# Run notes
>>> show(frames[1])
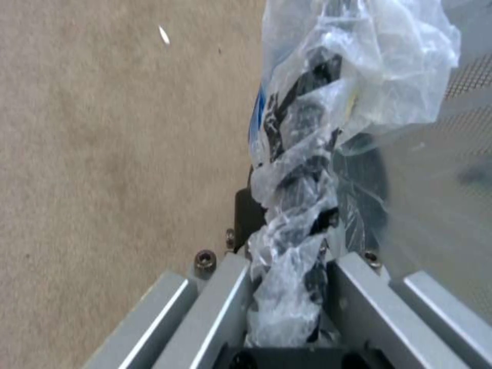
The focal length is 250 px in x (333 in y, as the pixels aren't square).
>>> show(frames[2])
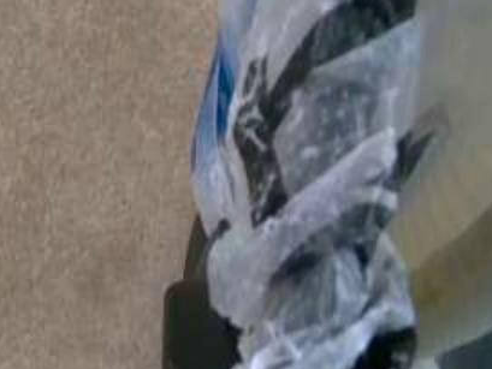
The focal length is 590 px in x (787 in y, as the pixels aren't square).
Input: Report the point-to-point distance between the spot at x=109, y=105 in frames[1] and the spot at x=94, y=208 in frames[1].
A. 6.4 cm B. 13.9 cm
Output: B
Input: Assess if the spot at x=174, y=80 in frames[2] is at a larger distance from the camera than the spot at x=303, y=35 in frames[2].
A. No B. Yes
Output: B
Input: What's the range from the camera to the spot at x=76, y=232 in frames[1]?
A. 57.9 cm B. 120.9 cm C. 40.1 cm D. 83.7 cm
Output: C
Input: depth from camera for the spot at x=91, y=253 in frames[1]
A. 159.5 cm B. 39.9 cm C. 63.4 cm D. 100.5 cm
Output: B
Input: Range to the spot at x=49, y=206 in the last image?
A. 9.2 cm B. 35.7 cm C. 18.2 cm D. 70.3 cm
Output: B
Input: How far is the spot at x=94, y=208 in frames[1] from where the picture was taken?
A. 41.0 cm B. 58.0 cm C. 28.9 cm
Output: A
